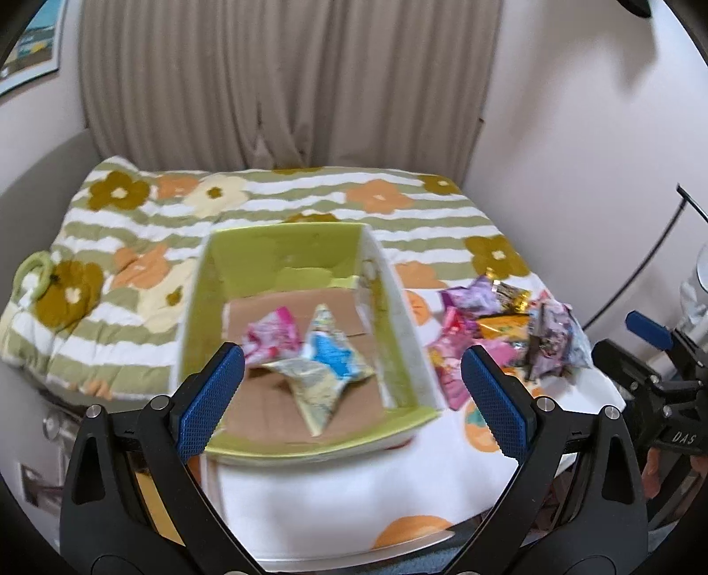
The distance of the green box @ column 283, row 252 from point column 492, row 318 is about 0.336 metres.
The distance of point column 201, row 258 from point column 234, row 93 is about 0.932 metres.
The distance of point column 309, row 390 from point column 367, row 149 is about 1.221 metres.
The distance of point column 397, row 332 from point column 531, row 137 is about 1.092 metres.
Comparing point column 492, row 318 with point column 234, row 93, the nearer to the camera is point column 492, row 318.
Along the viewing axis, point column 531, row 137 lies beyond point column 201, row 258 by 0.537 metres.
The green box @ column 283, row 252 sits 0.407 metres from the camera.
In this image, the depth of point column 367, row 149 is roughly 1.240 metres.
